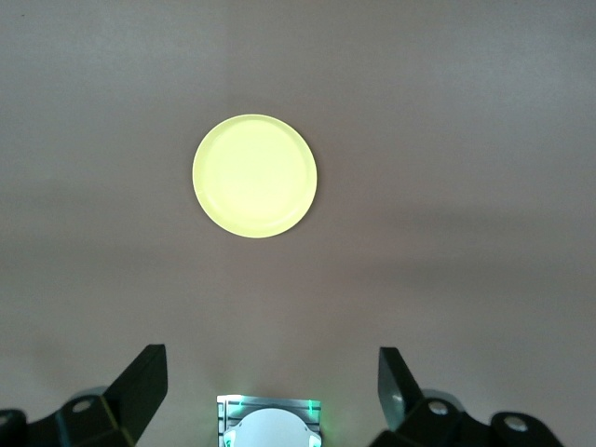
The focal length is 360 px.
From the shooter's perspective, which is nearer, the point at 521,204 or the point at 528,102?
the point at 528,102

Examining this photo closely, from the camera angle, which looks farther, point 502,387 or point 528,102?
point 502,387

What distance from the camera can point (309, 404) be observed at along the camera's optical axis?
0.678 metres

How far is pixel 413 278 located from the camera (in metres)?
0.598

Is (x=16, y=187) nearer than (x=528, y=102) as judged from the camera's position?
No

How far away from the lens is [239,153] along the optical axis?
53.9 centimetres

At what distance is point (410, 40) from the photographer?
0.493 meters

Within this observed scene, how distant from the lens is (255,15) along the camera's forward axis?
0.487 meters

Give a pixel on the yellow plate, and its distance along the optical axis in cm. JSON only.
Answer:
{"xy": [254, 176], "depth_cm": 54.9}

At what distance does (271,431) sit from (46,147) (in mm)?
594

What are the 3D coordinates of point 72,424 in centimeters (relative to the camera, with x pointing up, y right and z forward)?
(-5.5, -6.3, 9.8)

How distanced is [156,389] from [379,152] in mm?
468

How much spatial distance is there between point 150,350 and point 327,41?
1.564ft

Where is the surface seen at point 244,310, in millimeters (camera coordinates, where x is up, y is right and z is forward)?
(-148, -96, 621)

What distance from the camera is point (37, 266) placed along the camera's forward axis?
60.2cm

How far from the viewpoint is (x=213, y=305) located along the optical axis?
0.619 metres

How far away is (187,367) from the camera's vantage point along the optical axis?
65.7cm

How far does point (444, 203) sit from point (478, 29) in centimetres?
24.6
